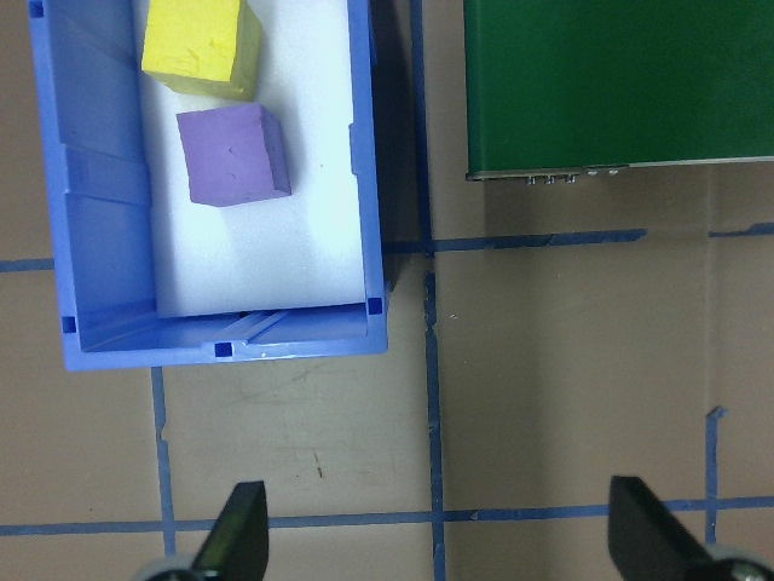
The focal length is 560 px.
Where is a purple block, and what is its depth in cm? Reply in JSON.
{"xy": [231, 155], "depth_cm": 37.9}
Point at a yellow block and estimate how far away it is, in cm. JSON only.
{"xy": [200, 45], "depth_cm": 37.4}
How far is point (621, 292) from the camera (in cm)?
47.3
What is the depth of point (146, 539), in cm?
50.6
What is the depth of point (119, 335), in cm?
38.9
